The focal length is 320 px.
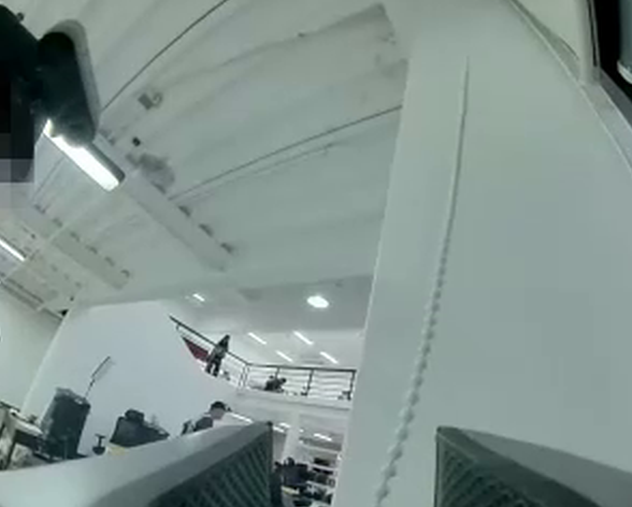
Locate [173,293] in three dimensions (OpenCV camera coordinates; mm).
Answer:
(-1288, 344, 2816)

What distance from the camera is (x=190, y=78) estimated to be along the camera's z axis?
1.384 metres

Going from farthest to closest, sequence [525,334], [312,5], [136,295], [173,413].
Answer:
[173,413] → [136,295] → [312,5] → [525,334]

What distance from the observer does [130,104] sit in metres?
1.569

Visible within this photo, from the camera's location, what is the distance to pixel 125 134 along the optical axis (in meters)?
1.754

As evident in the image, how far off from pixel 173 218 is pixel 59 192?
48.43 inches

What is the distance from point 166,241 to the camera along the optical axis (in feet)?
8.398

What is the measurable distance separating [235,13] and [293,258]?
137.4 cm

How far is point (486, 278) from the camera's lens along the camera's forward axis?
0.202 meters

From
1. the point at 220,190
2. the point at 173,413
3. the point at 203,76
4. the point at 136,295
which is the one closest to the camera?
the point at 203,76

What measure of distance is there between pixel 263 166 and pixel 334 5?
2.889 ft

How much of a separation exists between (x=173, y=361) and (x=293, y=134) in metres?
4.258

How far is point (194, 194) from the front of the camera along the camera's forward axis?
2.041m

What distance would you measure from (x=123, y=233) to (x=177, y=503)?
120.87 inches

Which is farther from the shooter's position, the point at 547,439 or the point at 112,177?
the point at 112,177

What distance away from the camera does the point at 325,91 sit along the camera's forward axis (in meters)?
1.292

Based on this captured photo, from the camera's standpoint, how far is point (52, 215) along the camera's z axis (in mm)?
2715

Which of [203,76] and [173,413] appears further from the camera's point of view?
[173,413]

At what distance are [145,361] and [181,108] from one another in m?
3.944

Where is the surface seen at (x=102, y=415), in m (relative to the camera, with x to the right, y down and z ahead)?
(-2.865, 2.069, 3.631)

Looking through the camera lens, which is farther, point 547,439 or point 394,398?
point 394,398

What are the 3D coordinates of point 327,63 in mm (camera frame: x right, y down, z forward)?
(34, -754, 1196)

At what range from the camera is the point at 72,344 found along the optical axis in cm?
368.0
